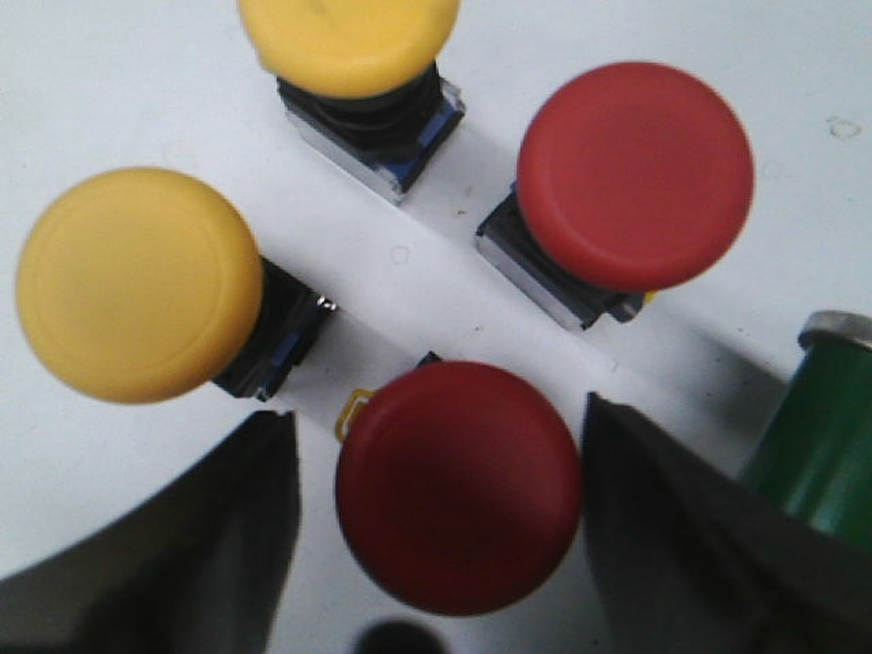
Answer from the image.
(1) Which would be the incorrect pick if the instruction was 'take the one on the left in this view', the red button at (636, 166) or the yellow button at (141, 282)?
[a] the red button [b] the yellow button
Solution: a
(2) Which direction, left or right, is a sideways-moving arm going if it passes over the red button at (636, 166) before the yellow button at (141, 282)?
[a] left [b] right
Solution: a
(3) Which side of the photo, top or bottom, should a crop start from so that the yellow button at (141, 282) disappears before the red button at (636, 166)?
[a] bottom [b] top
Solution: a
